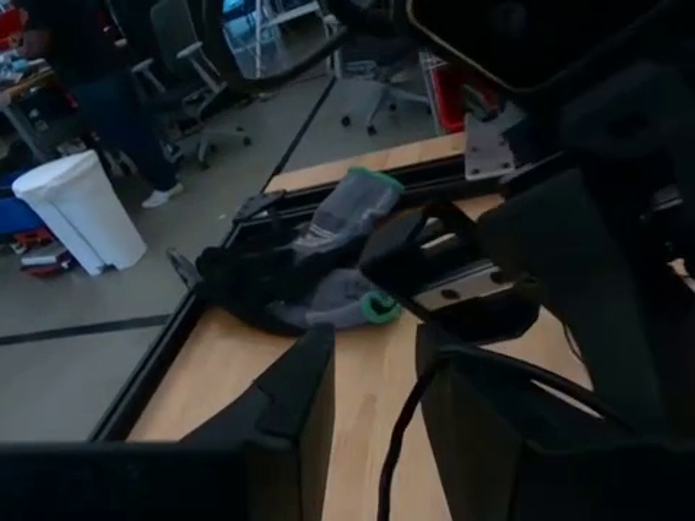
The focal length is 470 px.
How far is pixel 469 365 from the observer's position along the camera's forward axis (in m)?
0.082

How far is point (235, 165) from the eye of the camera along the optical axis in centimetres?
331.0

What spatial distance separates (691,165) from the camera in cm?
8.1

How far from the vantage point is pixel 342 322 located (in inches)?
15.51

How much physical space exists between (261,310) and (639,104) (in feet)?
1.243

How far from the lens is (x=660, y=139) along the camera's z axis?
10.0cm

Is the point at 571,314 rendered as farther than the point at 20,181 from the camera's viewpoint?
No

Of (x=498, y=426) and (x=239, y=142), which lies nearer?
(x=498, y=426)

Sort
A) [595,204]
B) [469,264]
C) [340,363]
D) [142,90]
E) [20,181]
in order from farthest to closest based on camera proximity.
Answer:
[142,90], [20,181], [340,363], [469,264], [595,204]

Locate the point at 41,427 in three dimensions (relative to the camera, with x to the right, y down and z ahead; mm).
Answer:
(-1142, 623, 1705)

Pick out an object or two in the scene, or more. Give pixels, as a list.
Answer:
- cord [397, 424]

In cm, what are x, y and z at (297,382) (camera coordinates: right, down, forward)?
(-0.8, 1.9, 7.4)

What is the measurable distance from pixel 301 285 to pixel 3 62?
3.782 m

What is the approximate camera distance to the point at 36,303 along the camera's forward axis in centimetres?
259.5

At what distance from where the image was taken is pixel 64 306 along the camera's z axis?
8.079 ft

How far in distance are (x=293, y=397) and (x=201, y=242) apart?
8.473 ft

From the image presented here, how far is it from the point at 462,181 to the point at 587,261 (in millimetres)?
422

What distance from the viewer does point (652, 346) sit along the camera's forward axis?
83mm
